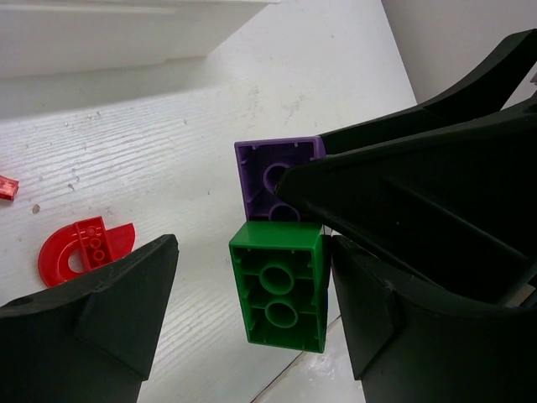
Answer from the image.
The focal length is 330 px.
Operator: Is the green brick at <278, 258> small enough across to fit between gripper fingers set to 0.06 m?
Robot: Yes
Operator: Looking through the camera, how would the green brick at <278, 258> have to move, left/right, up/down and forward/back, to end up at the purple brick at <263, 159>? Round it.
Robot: Left 0.01 m, up 0.04 m, forward 0.00 m
